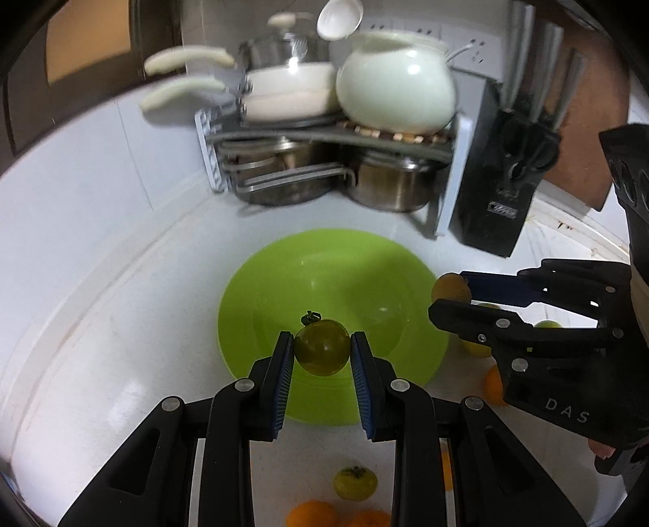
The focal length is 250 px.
Is the tomato at x=322, y=347's width under 10 millimetres? (yes/no)
=> No.
depth of the plate at x=251, y=300
=> About 242 millimetres.
